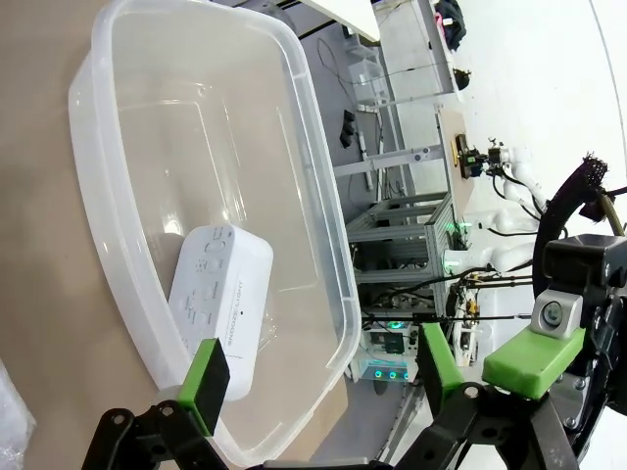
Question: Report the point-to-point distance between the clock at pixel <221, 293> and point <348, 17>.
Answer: 73.0 cm

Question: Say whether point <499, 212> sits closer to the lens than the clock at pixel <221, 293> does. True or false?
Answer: false

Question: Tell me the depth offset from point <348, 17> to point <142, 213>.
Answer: -44.1 cm

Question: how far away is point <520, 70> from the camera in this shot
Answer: 267.3 cm

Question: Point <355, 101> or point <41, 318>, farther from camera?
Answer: point <355, 101>

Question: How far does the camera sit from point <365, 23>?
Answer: 80.1 cm

